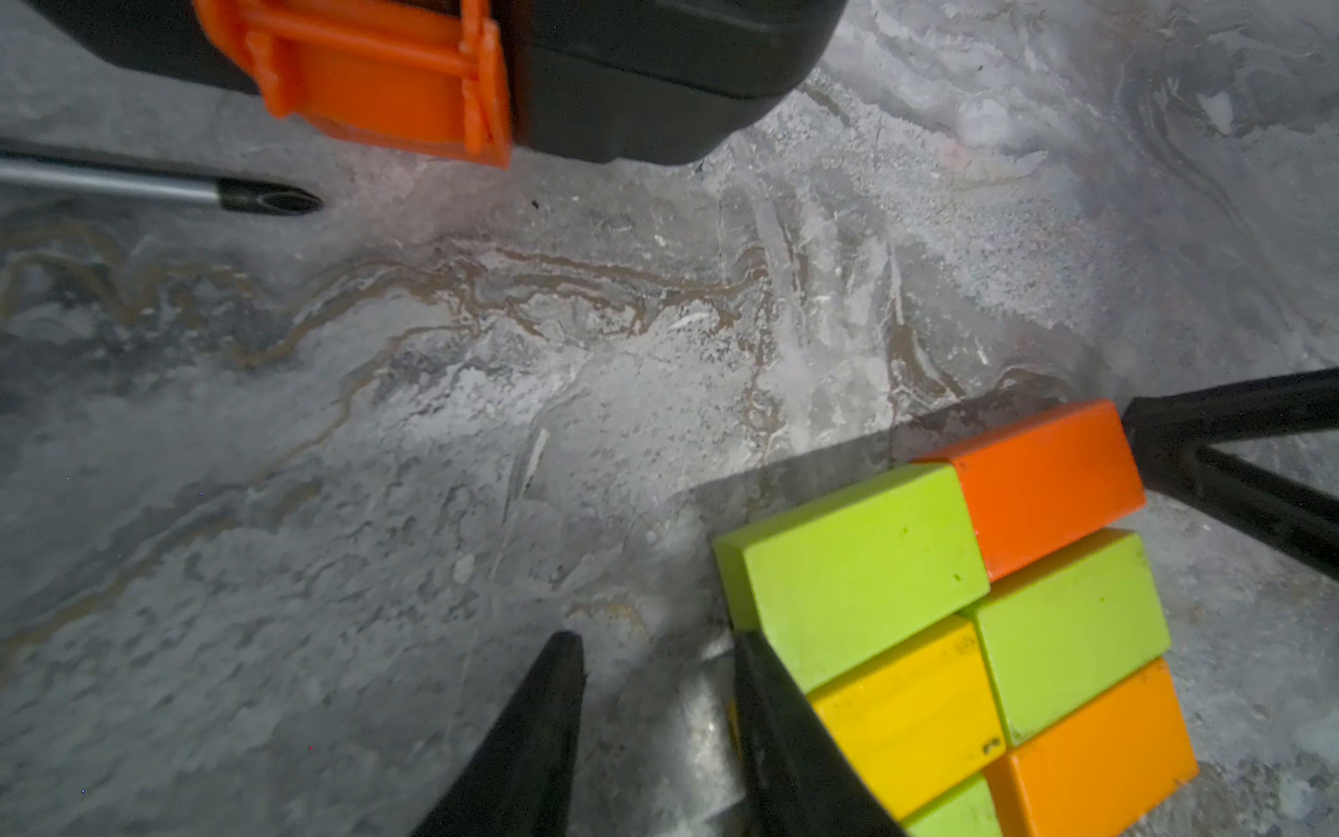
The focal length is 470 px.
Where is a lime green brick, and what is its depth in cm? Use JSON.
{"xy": [844, 573], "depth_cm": 9.7}
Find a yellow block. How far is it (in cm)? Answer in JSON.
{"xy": [909, 713], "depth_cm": 9.6}
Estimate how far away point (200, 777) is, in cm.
7.8
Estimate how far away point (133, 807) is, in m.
0.075
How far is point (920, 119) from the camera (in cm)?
14.0
